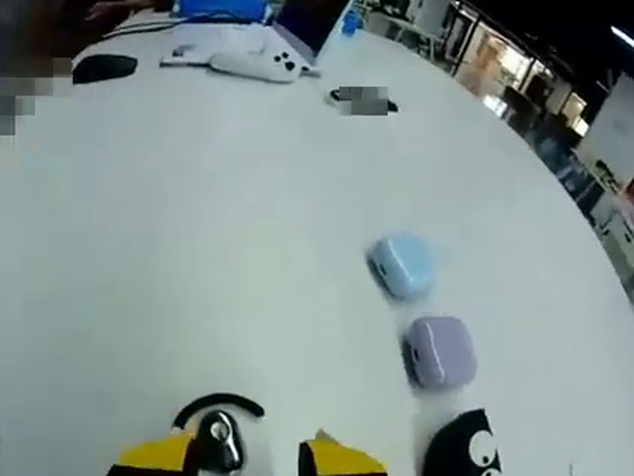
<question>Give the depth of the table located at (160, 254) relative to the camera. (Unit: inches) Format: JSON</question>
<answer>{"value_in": 7.5}</answer>
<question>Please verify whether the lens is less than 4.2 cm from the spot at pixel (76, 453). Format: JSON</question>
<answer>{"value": false}</answer>
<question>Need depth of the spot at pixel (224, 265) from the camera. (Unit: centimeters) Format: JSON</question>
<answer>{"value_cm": 20.0}</answer>
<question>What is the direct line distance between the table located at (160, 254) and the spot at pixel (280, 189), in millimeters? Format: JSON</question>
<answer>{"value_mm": 116}</answer>
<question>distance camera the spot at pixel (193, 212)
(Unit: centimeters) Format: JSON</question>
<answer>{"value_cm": 22.2}</answer>
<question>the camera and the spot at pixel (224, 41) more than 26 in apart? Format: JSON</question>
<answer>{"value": false}</answer>
